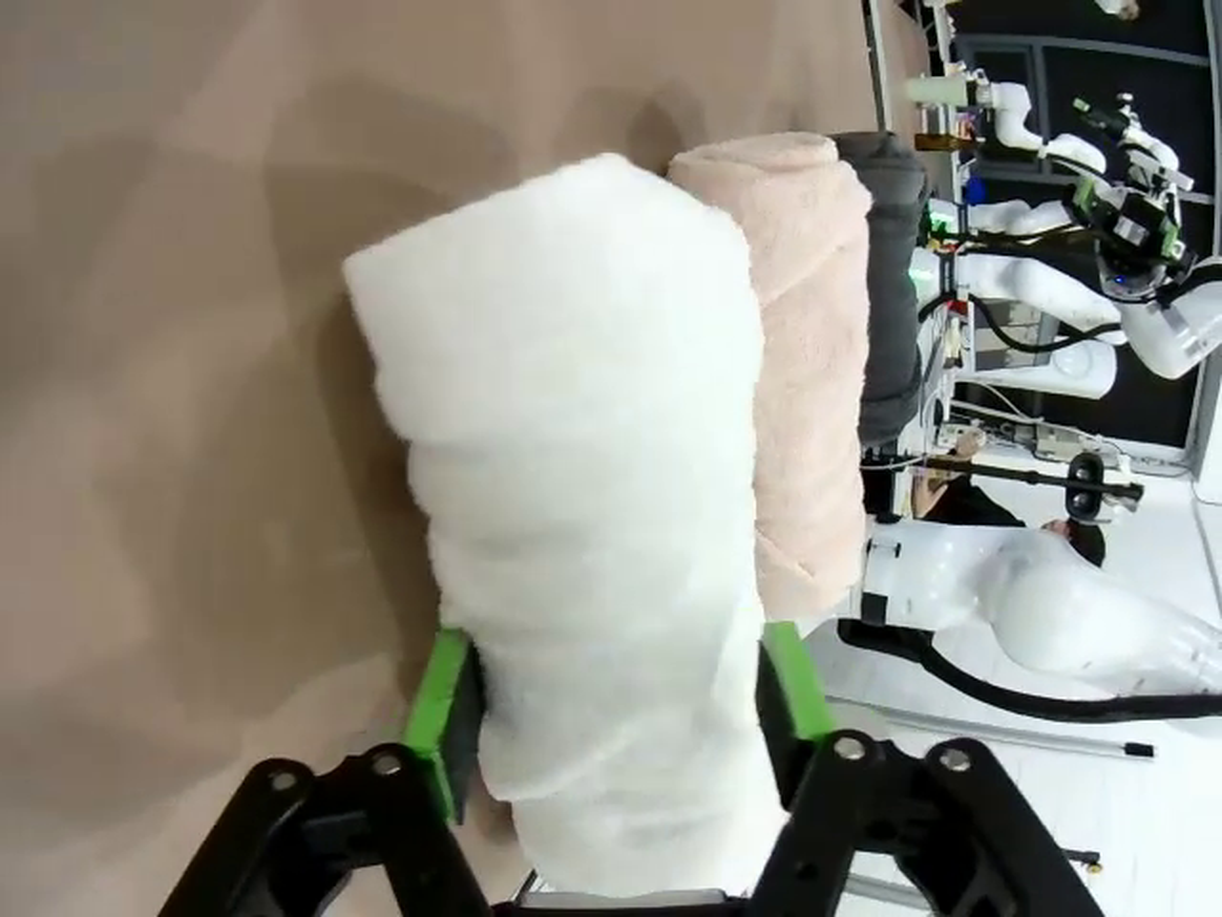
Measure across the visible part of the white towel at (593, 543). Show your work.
True span ≈ 6.6 cm
Opposite edges: (441, 586), (752, 500)
Span in the image = √((752 − 441)² + (586 − 500)²) = 323 px
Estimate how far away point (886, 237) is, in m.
0.365
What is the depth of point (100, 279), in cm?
9.1
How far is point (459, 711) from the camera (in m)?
0.123
